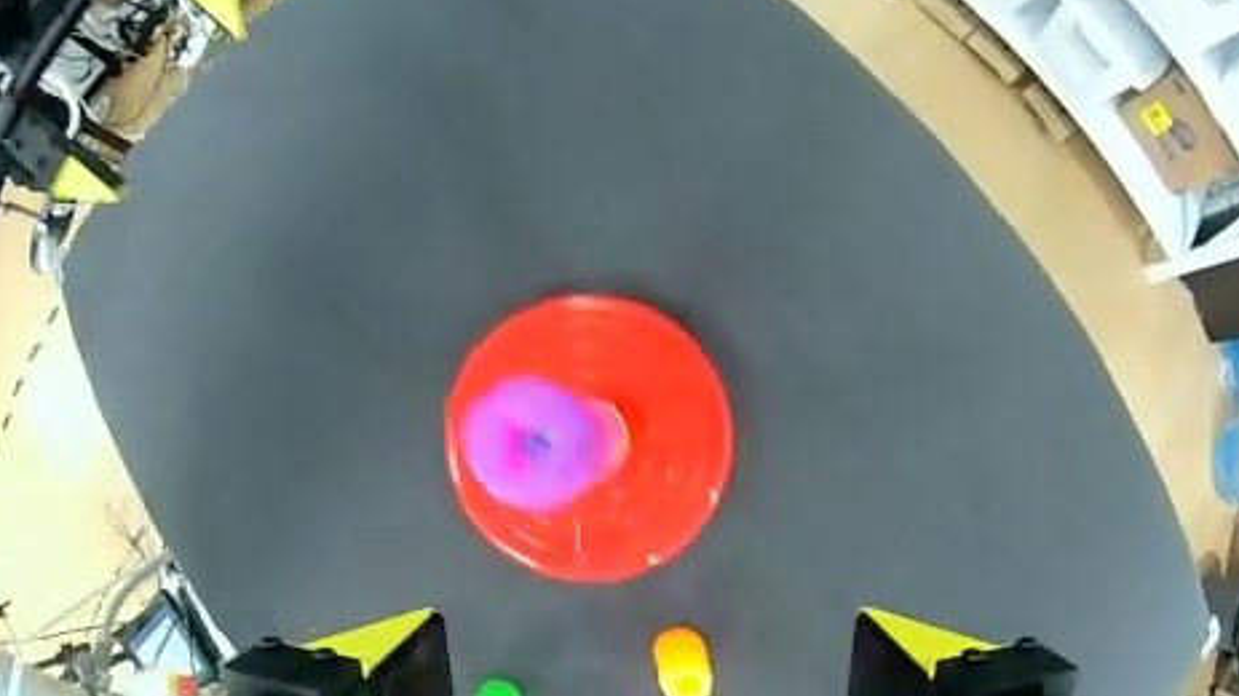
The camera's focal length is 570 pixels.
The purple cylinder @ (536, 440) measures 0.038 m across.
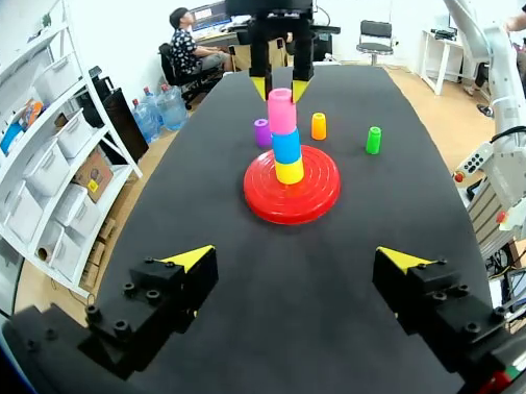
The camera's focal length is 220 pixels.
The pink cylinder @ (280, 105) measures 0.036 m across.
